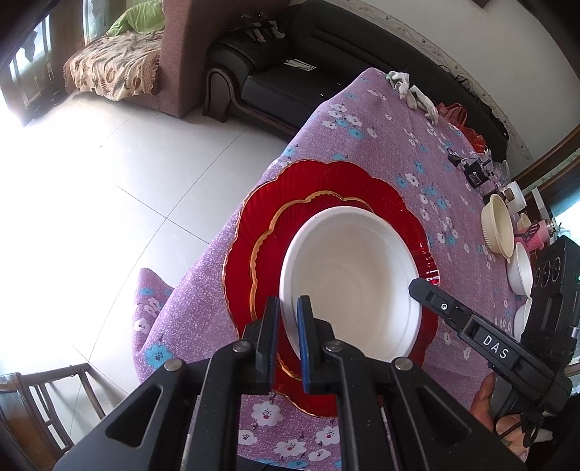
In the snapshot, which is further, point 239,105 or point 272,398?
point 239,105

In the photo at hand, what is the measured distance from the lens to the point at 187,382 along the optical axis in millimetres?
63

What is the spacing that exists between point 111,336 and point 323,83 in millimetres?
1649

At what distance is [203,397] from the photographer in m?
0.051

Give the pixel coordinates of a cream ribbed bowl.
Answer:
(498,225)

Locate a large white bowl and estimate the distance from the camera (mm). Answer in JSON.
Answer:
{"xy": [351, 279], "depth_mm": 182}

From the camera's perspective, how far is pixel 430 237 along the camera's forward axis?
0.903ft

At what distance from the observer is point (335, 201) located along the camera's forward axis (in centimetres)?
19.1

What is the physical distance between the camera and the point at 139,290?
24.7 centimetres

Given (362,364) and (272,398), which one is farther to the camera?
(272,398)

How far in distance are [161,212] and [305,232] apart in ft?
3.294

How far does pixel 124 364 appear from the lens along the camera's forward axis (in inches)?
25.08

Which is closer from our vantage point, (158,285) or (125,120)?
(158,285)

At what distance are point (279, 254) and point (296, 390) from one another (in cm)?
9.4

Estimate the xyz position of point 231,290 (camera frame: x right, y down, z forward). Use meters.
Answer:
(-0.033, 0.026, 0.121)

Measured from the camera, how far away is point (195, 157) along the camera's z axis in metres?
1.074

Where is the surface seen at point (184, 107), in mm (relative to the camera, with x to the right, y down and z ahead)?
(-644, -836, 1067)

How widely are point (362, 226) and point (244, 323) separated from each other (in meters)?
0.115

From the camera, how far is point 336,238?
0.168m
